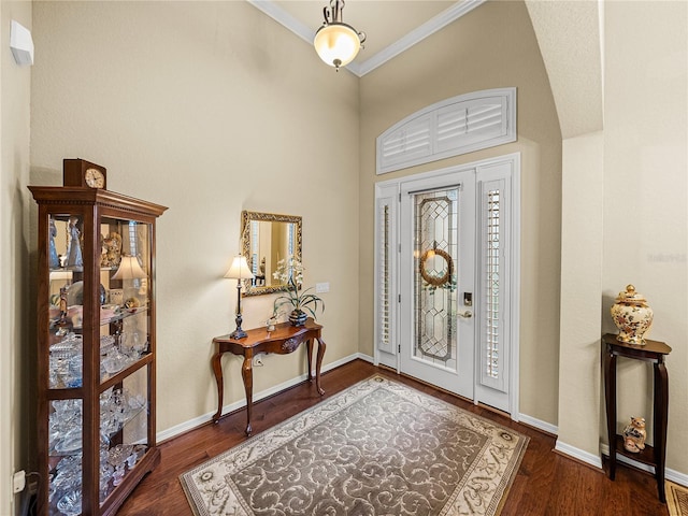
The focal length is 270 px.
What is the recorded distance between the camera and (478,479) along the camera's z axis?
6.03ft

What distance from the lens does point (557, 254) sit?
2.29m

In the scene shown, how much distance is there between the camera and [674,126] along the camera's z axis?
6.03 feet

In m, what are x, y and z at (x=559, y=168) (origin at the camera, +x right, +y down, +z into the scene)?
(1.77, -0.74, 2.25)

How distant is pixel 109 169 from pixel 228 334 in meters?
1.60

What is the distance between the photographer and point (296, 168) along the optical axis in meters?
3.13

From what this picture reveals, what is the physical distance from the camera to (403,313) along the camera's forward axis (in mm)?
3396

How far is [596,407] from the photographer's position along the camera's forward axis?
6.55 feet

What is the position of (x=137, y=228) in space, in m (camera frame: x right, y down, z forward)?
(-1.36, -0.19, 1.81)

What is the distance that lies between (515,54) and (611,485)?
3.42m

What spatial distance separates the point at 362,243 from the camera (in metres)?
3.85

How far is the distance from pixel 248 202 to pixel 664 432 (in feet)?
11.6

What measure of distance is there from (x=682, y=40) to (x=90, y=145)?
4.03 metres

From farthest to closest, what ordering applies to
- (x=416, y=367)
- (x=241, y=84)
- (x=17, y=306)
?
(x=416, y=367)
(x=241, y=84)
(x=17, y=306)

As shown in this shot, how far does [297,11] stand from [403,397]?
421 cm

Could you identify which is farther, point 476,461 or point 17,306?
point 476,461

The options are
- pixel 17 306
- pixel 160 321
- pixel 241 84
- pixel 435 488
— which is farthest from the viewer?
pixel 241 84

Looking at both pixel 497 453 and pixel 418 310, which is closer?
pixel 497 453

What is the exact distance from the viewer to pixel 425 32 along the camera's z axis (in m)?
3.08

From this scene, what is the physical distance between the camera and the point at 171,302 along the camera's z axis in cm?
224

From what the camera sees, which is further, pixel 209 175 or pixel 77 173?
pixel 209 175

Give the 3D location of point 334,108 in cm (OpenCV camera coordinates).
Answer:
(-12, -193, 354)

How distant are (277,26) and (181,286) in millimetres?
2864
